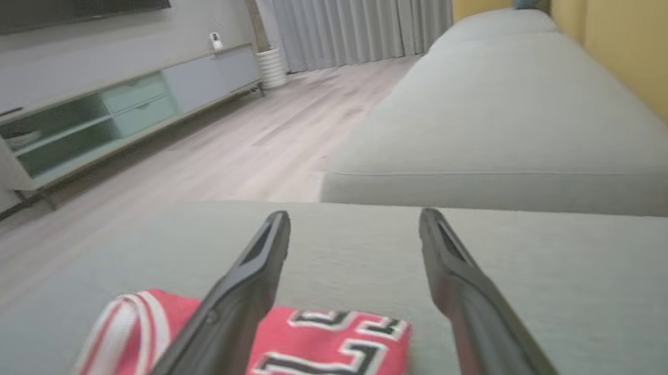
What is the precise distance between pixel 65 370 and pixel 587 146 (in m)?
0.60

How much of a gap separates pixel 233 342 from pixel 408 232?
258 millimetres

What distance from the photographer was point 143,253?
386 mm

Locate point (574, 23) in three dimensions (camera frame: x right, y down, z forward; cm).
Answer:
(93.2, -63.6, 119.4)

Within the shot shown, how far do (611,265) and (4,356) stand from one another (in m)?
0.51

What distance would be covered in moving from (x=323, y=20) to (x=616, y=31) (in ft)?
10.41

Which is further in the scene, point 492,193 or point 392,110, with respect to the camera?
point 392,110

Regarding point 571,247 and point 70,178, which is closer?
point 571,247

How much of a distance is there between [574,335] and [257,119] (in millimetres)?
2448

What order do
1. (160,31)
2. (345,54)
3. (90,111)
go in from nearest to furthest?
1. (90,111)
2. (160,31)
3. (345,54)

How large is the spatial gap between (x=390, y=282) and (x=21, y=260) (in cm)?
173.6

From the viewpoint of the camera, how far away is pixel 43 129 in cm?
180.5

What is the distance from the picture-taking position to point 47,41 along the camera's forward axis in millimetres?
1861

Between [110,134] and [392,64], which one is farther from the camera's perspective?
[392,64]

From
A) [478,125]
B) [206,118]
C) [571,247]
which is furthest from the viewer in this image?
[206,118]

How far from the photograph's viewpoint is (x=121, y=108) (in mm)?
2042

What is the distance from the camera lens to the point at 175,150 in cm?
223.2

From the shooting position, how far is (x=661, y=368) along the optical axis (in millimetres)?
151

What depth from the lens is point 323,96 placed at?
103.43 inches

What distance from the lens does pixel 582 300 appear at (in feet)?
0.65

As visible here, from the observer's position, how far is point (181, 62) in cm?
240.8

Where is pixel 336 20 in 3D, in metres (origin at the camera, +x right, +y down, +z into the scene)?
(0.027, -1.764, 3.449)

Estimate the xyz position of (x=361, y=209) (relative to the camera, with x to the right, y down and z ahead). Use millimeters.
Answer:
(32, 25, 371)
